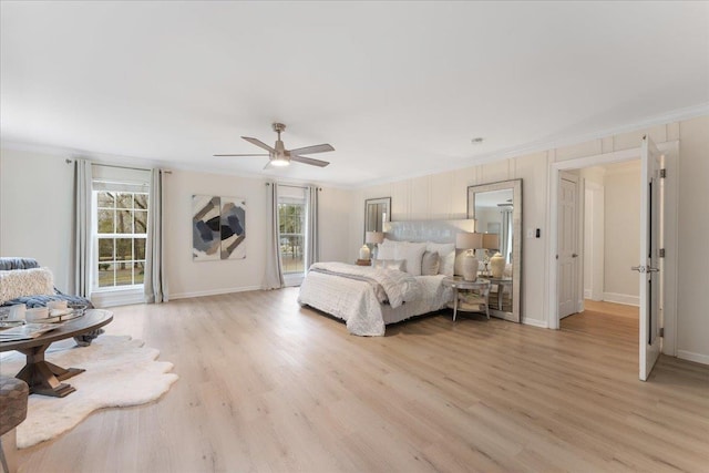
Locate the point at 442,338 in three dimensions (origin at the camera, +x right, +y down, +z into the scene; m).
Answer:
(1.04, 1.20, 3.61)

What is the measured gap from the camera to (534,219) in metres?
4.15

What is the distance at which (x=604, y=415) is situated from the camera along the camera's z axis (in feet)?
6.79

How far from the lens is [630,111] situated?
3.02 metres

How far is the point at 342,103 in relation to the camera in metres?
2.93

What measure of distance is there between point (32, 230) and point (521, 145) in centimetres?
704

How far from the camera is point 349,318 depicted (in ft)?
12.7

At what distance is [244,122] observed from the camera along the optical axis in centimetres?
341

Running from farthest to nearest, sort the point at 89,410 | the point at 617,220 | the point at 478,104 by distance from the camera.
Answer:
the point at 617,220
the point at 478,104
the point at 89,410

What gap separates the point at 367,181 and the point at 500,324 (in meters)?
4.17

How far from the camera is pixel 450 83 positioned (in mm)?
2523

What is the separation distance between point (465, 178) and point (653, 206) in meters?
2.51

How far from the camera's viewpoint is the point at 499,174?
457 centimetres

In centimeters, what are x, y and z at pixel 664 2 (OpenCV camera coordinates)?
(166, -125, 164)

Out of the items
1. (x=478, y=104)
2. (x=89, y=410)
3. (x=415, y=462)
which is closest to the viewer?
(x=415, y=462)

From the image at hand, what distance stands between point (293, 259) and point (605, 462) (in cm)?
617

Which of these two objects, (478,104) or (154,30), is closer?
(154,30)

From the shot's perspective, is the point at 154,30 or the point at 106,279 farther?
the point at 106,279

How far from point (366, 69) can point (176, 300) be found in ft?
16.9

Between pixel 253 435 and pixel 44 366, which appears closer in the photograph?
pixel 253 435

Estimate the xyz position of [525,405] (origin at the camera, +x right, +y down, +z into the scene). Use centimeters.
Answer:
(122, 121, 219)

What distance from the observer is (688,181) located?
3016mm

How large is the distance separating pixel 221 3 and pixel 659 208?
4.11m
